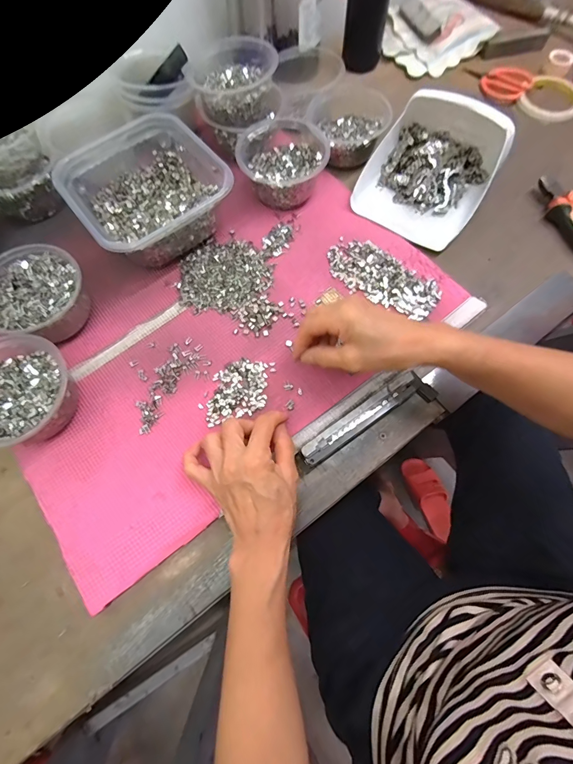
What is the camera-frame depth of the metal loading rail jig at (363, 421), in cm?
38.0
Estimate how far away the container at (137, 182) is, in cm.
45.7
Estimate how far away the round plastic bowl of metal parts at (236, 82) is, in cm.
47.8
